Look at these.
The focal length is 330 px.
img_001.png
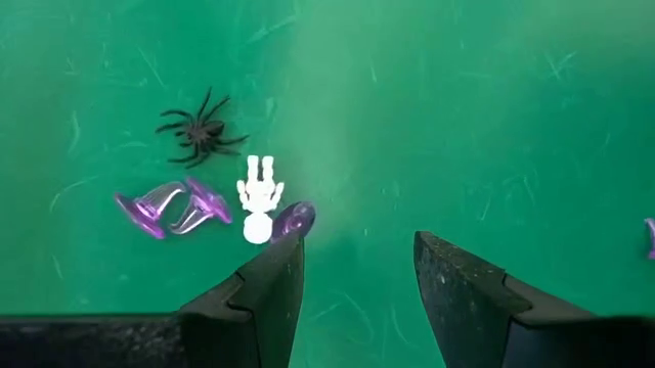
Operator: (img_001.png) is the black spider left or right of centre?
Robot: left
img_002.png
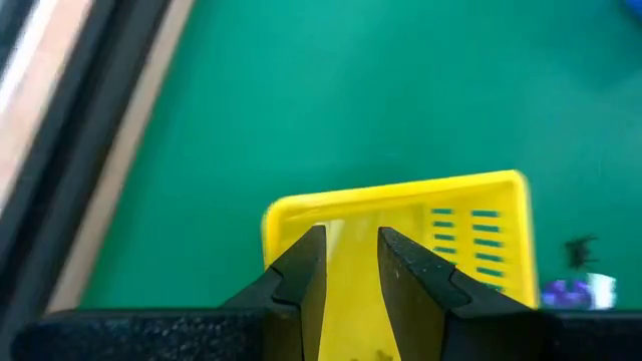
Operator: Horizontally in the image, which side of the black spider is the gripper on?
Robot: left
